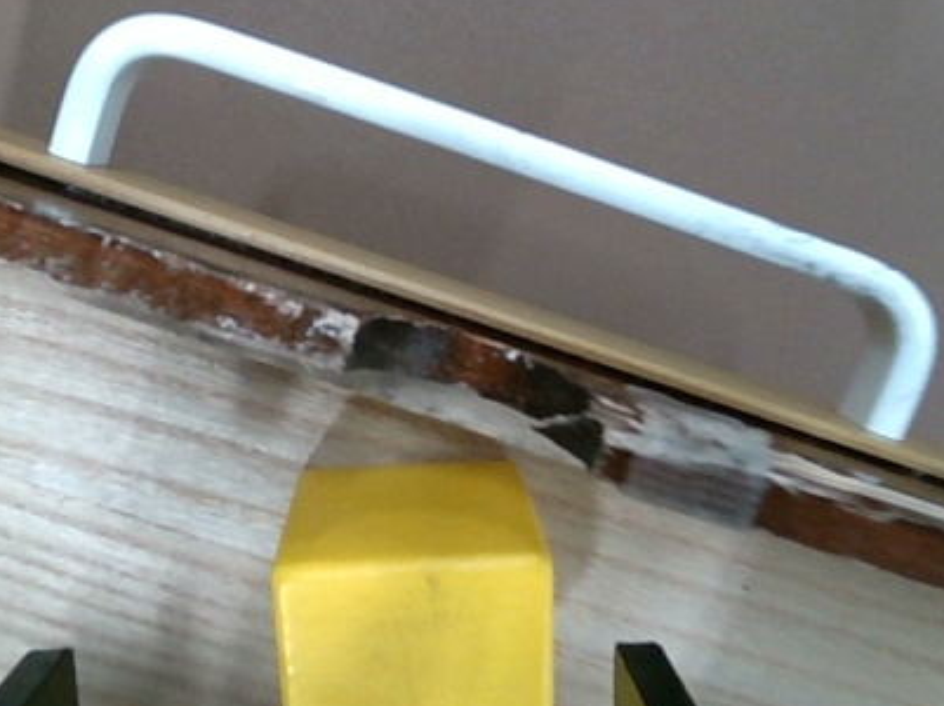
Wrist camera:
Input: For the gripper to line itself up with the block at (x=415, y=631), does it need to move left or right?
Output: right
Input: The location of the handle at (x=521, y=163): how do I move the block at (x=415, y=631) there, using the camera's left/right, up/down and forward/back? Roughly is fine.
Output: 18 mm to the right, then 81 mm up, then 3 mm forward
